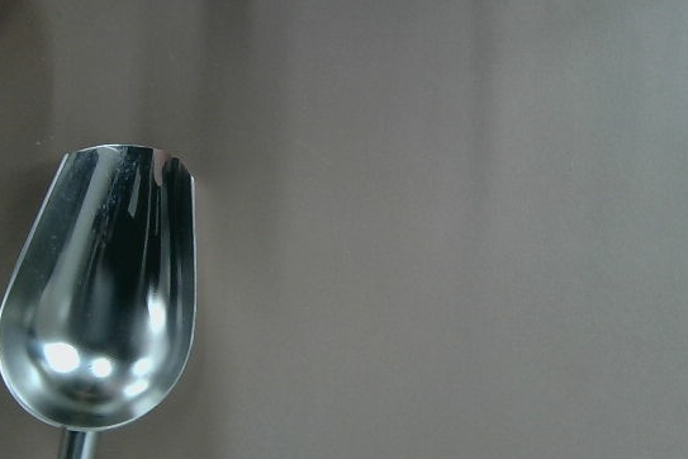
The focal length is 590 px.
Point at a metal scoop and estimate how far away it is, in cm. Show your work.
Location: (96, 318)
Opposite edges: (3, 300), (182, 366)
Apparent size = √((182 − 3)² + (366 − 300)²) = 191 px
True size ≈ 9.7 cm
Distance = focal length × true size / apparent size = 590 × 9.7 / 191 = 30.0 cm
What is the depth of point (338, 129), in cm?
33.3
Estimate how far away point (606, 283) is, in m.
0.34
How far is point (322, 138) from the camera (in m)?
0.33
